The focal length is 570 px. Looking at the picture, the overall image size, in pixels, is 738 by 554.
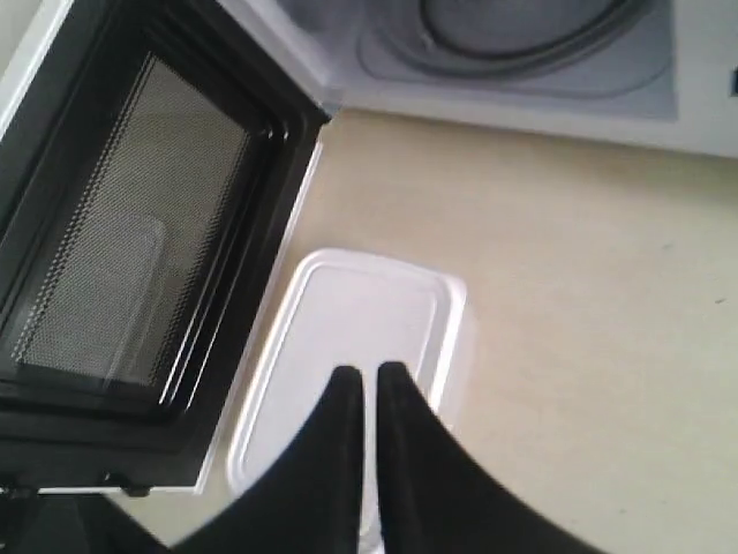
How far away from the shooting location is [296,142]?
492mm

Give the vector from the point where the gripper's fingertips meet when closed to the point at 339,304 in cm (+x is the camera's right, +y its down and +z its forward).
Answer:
(-1.9, 0.4, 27.7)

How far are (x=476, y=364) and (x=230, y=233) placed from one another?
220mm

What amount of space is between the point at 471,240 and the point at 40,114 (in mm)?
294

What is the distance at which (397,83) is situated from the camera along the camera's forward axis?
1.509 ft

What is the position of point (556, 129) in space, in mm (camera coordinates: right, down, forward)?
(134, -87, 404)

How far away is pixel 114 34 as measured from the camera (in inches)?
13.81

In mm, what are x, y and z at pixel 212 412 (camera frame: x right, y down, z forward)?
(-122, 126, 452)

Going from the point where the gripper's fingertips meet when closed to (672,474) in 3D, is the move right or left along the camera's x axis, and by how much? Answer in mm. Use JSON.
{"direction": "right", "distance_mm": 172}

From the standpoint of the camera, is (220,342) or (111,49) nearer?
(111,49)

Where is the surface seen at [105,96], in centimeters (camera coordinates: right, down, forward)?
(-16.2, -9.7, 35.4)

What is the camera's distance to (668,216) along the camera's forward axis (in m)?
0.38

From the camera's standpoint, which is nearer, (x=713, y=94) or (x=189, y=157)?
(x=713, y=94)

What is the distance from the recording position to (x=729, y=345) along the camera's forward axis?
1.094 ft

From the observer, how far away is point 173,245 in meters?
0.42

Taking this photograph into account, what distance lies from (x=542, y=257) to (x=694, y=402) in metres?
0.13

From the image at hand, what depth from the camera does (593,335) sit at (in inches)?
14.56

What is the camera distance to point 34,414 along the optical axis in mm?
341

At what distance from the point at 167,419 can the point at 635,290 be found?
338 mm

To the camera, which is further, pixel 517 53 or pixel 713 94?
pixel 517 53

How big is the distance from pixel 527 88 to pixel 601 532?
287 millimetres

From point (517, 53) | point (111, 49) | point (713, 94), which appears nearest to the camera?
point (713, 94)

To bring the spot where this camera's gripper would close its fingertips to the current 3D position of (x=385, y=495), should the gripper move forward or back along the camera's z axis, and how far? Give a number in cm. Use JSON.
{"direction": "back", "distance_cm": 3.0}

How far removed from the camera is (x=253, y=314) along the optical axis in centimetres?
47.4

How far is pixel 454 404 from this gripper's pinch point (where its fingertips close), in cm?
29.0

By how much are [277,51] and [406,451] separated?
0.42m

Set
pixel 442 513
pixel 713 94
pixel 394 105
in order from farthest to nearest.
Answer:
pixel 394 105, pixel 713 94, pixel 442 513
